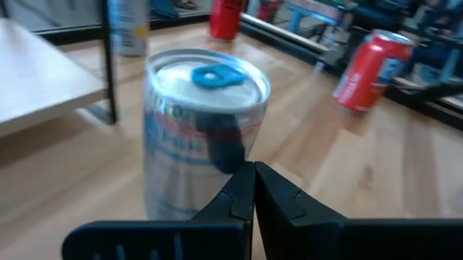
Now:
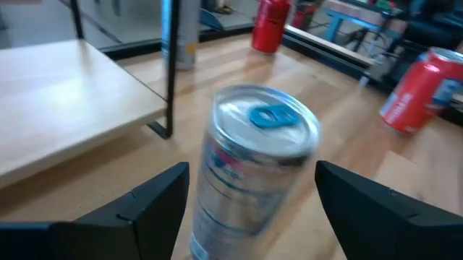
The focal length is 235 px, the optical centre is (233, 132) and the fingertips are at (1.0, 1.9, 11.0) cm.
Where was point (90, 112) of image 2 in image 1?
[17, 92]
